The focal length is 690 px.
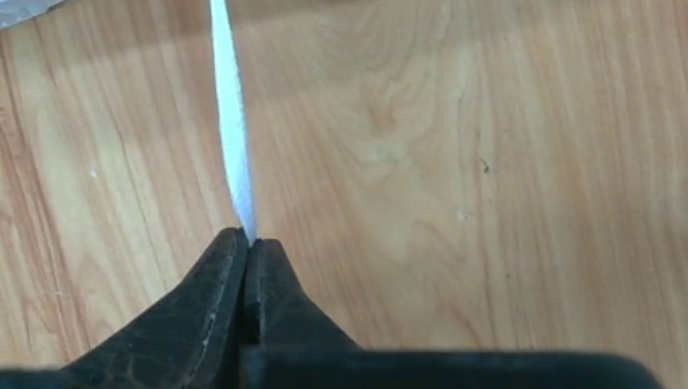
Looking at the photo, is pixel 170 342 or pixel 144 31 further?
pixel 144 31

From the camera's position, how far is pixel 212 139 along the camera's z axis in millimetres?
196

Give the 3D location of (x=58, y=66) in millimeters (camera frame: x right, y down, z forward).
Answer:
(-83, -37, 194)

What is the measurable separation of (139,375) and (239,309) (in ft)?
0.10

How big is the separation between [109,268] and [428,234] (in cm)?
9.5

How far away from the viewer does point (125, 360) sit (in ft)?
0.27

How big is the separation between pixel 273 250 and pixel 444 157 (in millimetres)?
77

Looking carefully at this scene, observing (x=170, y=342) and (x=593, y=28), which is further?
(x=593, y=28)

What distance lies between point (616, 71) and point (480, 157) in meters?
0.04

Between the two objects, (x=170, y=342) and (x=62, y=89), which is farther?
(x=62, y=89)

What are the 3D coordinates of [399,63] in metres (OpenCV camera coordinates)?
(0.015, -0.036, 0.191)

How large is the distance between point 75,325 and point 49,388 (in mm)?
188

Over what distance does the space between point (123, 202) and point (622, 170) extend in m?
0.14

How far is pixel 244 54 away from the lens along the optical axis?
19.2 cm

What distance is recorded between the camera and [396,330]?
8.07 inches

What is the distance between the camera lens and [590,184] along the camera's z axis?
195mm

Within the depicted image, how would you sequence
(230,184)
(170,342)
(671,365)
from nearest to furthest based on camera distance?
(170,342), (230,184), (671,365)

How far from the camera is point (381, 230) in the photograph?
0.655ft

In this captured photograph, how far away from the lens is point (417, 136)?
0.19 m

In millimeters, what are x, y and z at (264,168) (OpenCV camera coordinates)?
(-23, -8, 197)

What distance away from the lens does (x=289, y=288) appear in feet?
0.36

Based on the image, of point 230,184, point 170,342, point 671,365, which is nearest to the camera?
point 170,342

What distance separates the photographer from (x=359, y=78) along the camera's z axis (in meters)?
0.19
